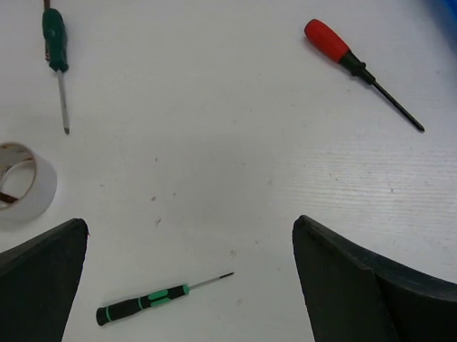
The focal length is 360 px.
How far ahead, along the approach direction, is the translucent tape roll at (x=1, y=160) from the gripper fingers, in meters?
0.218 meters
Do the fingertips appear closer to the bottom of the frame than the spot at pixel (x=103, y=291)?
no
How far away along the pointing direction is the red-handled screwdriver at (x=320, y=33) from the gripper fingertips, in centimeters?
28.7 centimeters
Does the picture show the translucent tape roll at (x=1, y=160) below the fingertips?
no
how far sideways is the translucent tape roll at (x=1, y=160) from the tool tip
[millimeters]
238 millimeters left
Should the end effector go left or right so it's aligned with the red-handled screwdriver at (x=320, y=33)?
right
